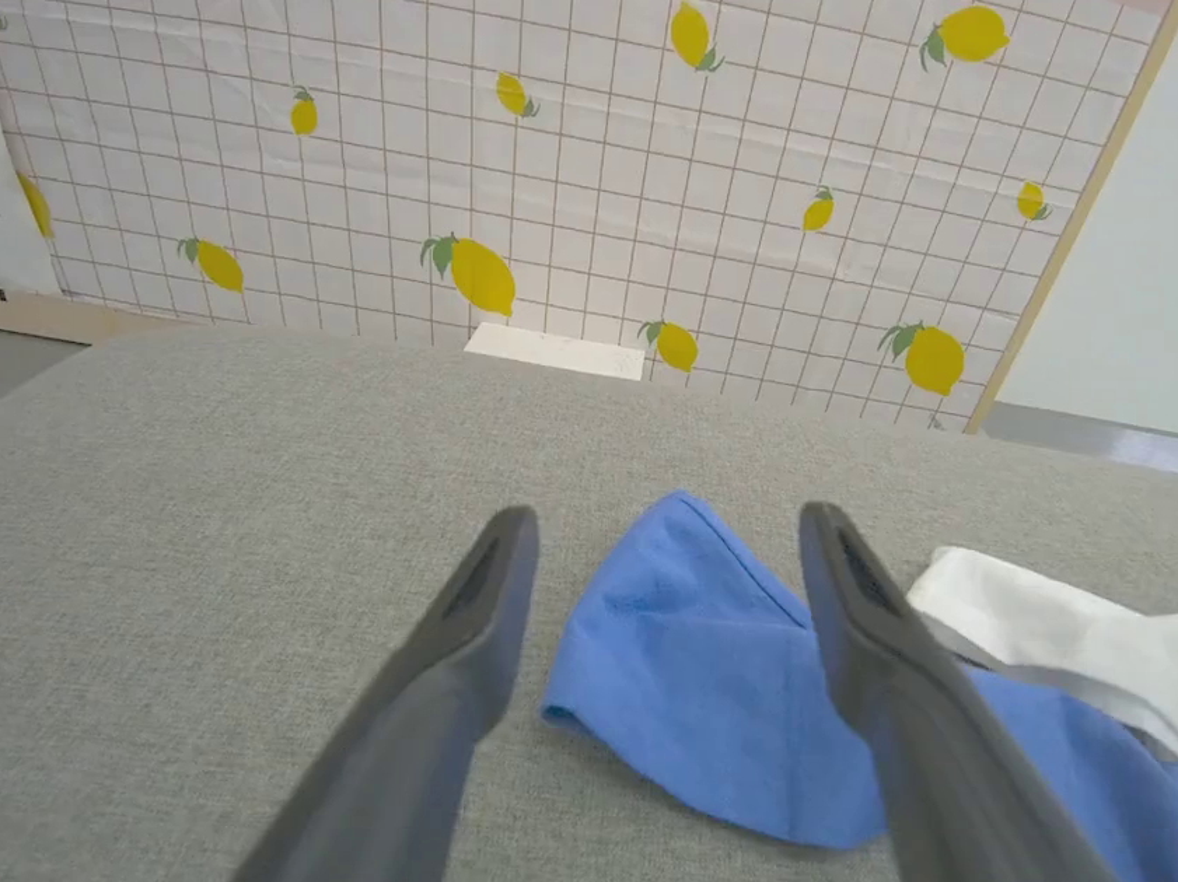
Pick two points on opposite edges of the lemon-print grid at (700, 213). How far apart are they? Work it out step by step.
True size: about 125.8 cm
Edge pixels: (55, 213), (1070, 213)
Size in pixels = 1070 - 55 = 1015 px
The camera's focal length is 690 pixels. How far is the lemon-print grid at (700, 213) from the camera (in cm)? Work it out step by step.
Distance = focal length * true size / size in pixels = 690 * 125.8 / 1015 = 85.5 cm
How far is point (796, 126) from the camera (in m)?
0.765
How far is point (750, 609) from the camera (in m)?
0.243
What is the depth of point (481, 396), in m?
0.359
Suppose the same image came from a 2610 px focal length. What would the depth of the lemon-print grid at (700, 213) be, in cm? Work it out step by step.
Distance = focal length * true size / size in pixels = 2610 * 125.8 / 1015 = 323.5 cm
